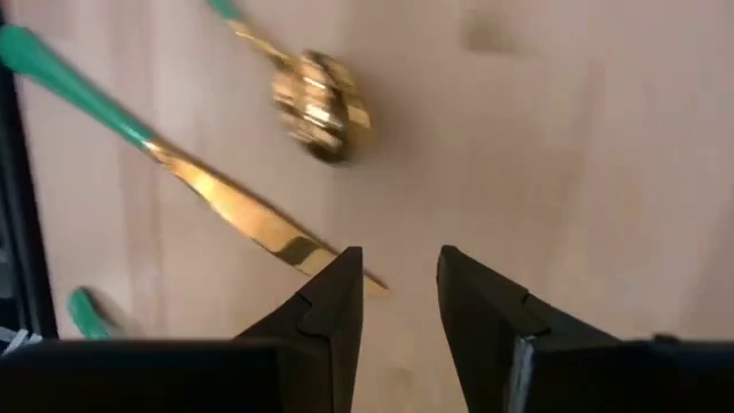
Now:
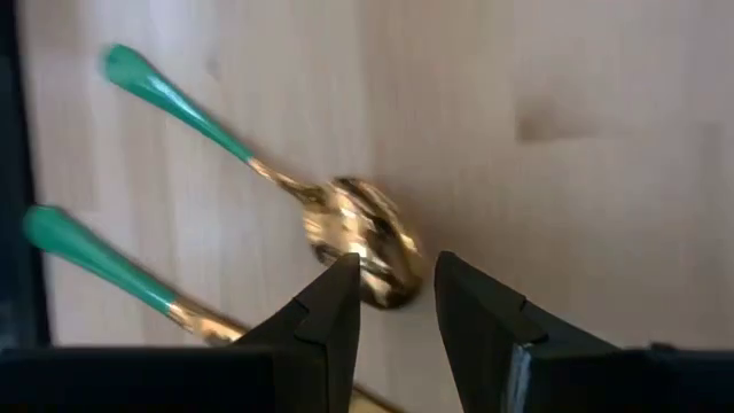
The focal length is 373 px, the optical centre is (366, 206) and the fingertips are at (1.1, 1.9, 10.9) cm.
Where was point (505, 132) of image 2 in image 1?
[454, 39]
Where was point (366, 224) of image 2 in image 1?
[326, 94]
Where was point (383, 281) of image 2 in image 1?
[334, 137]
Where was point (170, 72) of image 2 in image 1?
out of view
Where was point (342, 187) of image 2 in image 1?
[310, 59]
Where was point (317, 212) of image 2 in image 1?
[286, 77]
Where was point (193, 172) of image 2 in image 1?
[175, 22]
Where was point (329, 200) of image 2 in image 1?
[297, 67]
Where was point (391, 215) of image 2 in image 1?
[351, 90]
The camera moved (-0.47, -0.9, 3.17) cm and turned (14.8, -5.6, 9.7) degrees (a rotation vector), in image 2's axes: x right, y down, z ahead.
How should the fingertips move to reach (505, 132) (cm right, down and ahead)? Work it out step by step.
In image 1: (454, 39)
Lens distortion: small
With the camera's turn undone = (454, 39) rotated by (-14.8, 5.6, -9.7) degrees = (464, 128)
Disparity in x = 464 - 505 = -41 px
Pixels from centre = 464 - 366 = 98 px
Depth = (focal length * move right - pixels from centre * move ahead) / disparity = (373 * (-0.47) - 98 * 3.17) / (-41) = (-175.31 - 310.66) / (-41) = -485.97 / (-41) = 11.9 cm
Right of the camera = (x - centre x) * depth / focal length = (505 - 366) * 11.9 / 373 = 4.4 cm
Down from the camera = (y - centre y) * depth / focal length = (132 - 206) * 11.9 / 373 = -2.4 cm
From the fingertips = (right, down, depth) - fingertips = (4.4, -2.4, 11.9) - (1.1, 1.9, 10.9) = (3.3, -4.3, 1.0) cm
Between the fingers? no
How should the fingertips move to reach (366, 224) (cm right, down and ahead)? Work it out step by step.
In image 1: (326, 94)
Lens distortion: small
With the camera's turn undone = (326, 94) rotated by (-14.8, 5.6, -9.7) degrees = (354, 198)
Disparity in y = 198 - 224 = -26 px
Pixels from centre = 198 - 206 = -8 px
Depth = (focal length * move down - pixels from centre * move ahead) / disparity = (373 * (-0.9) - (-8) * 3.17) / (-26) = (-335.7 - (-25.36)) / (-26) = -310.34 / (-26) = 11.9 cm
Right of the camera = (x - centre x) * depth / focal length = (366 - 366) * 11.9 / 373 = 0.0 cm
Down from the camera = (y - centre y) * depth / focal length = (224 - 206) * 11.9 / 373 = 0.6 cm
From the fingertips = (right, down, depth) - fingertips = (0.0, 0.6, 11.9) - (1.1, 1.9, 10.9) = (-1.1, -1.3, 1.0) cm
Between the fingers? maybe
